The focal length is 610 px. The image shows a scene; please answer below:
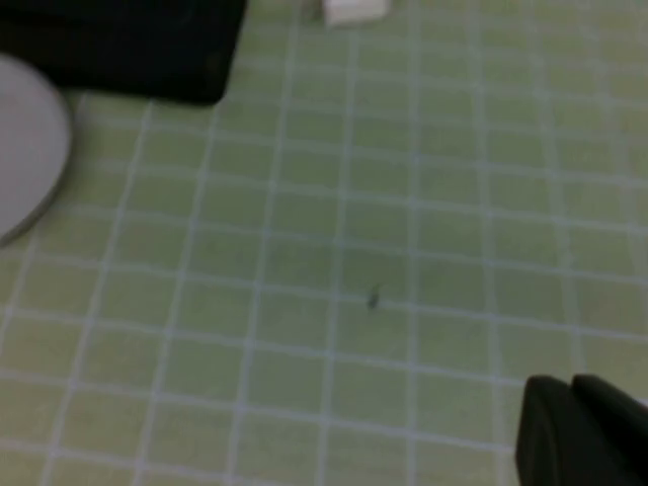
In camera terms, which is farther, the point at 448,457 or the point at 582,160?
the point at 582,160

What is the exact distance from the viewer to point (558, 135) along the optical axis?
1.493 ft

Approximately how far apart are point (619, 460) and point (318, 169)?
360mm

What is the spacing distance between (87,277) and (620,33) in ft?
1.515

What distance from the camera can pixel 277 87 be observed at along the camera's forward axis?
0.471 metres

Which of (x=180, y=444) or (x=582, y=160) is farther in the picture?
(x=582, y=160)

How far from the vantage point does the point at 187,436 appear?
1.113 ft

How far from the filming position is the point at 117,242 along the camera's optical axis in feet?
1.305

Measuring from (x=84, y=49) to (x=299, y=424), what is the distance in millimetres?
305

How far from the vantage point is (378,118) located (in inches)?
18.02

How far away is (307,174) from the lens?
1.408ft

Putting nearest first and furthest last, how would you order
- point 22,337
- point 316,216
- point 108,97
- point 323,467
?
point 323,467
point 22,337
point 316,216
point 108,97

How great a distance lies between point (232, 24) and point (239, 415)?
30.2 cm

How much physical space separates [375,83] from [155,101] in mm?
167

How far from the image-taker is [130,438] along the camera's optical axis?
339 millimetres

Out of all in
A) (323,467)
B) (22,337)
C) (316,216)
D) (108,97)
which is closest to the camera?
(323,467)

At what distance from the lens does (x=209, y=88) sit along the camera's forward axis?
44.8cm

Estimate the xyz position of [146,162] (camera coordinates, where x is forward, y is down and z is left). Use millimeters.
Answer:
(430, -66, 122)

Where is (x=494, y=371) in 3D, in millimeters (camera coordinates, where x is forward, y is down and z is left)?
(361, 67, -101)

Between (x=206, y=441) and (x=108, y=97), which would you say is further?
(x=108, y=97)

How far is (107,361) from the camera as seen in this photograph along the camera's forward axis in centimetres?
35.9

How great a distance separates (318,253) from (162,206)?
0.361 feet

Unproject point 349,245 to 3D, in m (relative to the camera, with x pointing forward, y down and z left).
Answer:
(0.401, -0.007, -0.018)
